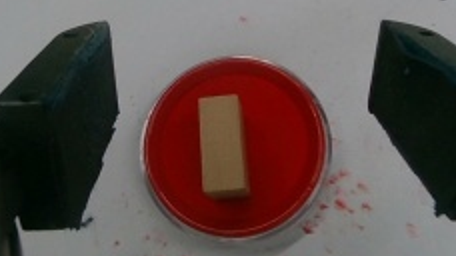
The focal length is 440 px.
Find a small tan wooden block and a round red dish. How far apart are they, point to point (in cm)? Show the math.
Small tan wooden block: pixel (225, 145), depth ≈ 17.2 cm
Round red dish: pixel (283, 141), depth ≈ 18.2 cm
Difference in the image plane ≈ 2.4 cm
Depth difference = 18.2 - 17.2 = 1.0 cm
Total distance = sqrt(difference in the image plane^2 + depth difference^2) = sqrt(2.4^2 + 1.0^2) = 2.6 cm
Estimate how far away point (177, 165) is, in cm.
18.5
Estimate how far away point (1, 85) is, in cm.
22.6
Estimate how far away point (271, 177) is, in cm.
17.7
